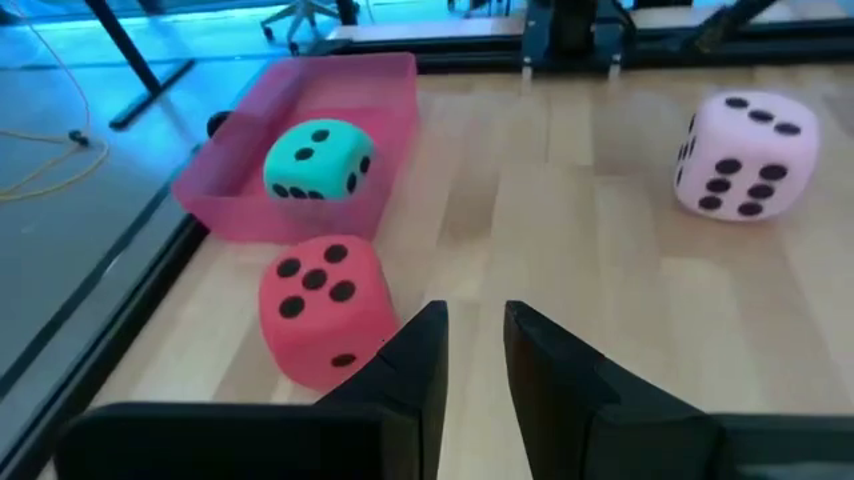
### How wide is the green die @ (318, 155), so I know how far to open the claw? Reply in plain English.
Around 9.0 cm, I'd say.

